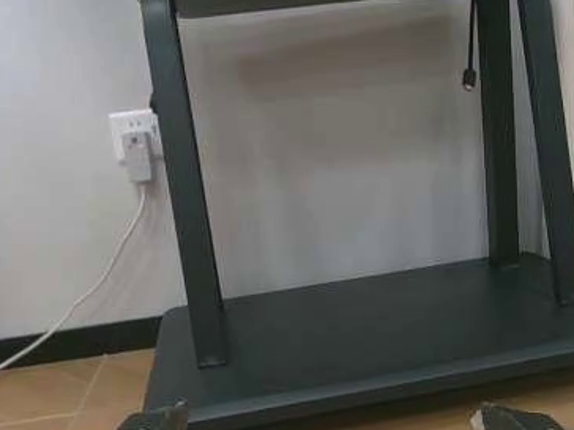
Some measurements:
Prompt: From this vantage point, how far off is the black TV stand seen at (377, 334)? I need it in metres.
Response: 0.864 m

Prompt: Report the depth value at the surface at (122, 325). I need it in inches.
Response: 45.5 in

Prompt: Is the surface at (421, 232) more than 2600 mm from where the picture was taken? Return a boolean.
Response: False

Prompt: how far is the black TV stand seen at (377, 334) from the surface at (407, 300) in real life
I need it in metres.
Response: 0.143 m

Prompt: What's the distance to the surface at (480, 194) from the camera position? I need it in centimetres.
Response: 117.2 cm

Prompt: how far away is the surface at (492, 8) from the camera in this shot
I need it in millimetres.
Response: 1001 mm

